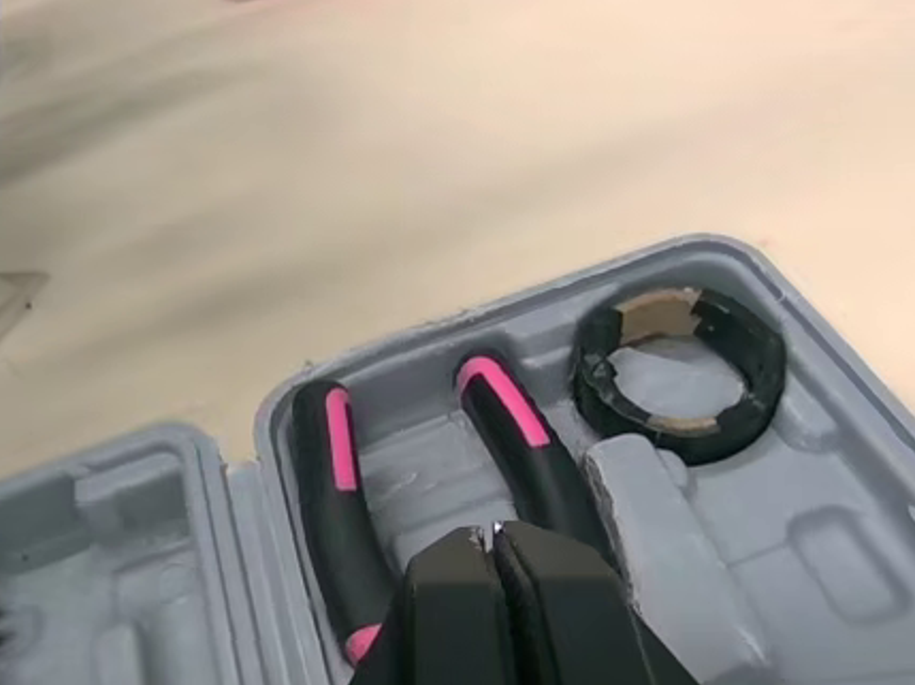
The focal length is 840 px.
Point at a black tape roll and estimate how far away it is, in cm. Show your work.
Location: (698, 314)
Endpoints: (578, 337), (777, 403)
Size in pixels = √((777 - 578)² + (403 - 337)²) = 210 px
True size ≈ 4.4 cm
Distance = focal length · true size / size in pixels = 840 · 4.4 / 210 = 17.6 cm
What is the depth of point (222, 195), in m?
0.304
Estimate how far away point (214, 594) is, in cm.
16.6
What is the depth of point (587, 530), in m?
0.158
